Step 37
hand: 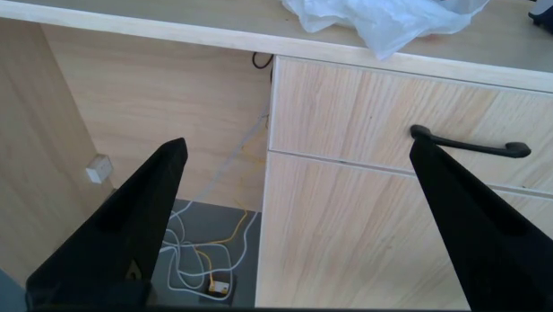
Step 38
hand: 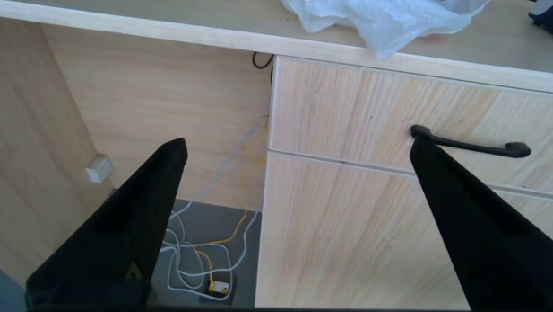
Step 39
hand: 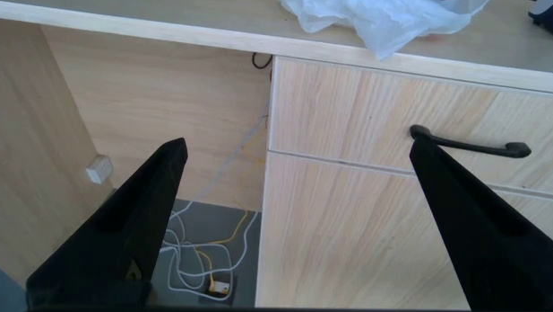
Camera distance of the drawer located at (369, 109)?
About 31.2 cm
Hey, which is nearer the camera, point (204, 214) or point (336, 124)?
Point (336, 124)
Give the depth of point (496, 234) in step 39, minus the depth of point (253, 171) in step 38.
-104.4 cm
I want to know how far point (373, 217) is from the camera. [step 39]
About 43.2 cm
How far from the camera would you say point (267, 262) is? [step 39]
About 57.6 cm
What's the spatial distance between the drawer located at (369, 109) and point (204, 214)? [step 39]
About 106.5 cm
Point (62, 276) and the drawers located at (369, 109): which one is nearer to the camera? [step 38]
Point (62, 276)
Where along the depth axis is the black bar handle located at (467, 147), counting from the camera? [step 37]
About 31.1 cm
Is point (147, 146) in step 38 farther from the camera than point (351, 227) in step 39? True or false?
True
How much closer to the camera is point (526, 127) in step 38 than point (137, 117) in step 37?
73.4 cm
